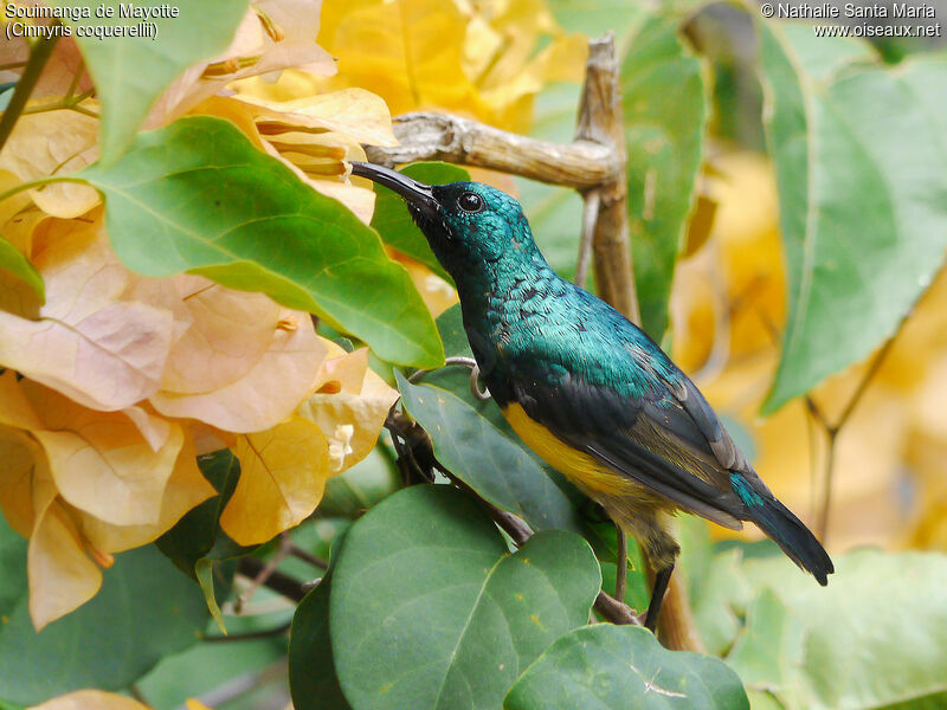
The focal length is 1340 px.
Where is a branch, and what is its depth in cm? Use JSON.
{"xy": [495, 152], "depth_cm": 23.7}
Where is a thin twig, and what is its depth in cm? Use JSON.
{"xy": [613, 184], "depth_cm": 26.0}
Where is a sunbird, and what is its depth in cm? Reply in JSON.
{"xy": [590, 382], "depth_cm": 22.8}
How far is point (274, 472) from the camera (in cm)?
17.9
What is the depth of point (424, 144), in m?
0.227
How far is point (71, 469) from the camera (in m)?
0.165
